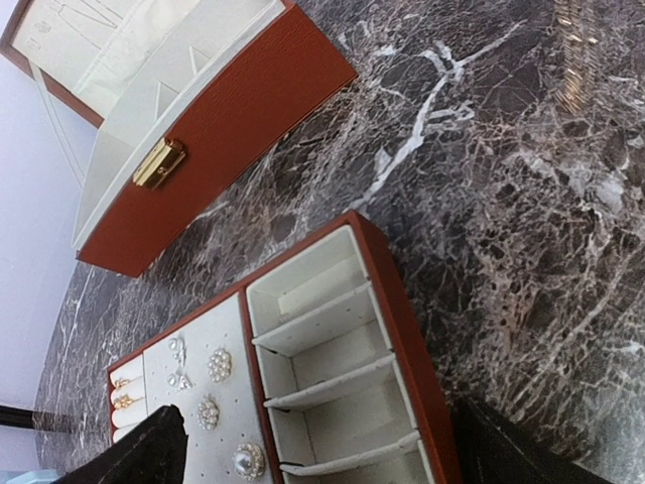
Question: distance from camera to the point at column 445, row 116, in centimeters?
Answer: 13.6 cm

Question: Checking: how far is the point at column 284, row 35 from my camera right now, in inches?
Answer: 5.8 in

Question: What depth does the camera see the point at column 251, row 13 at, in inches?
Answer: 10.6 in

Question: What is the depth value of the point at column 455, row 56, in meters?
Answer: 0.141 m

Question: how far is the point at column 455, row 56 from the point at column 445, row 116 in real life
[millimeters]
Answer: 37 mm

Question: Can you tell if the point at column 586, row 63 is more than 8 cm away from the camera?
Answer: yes

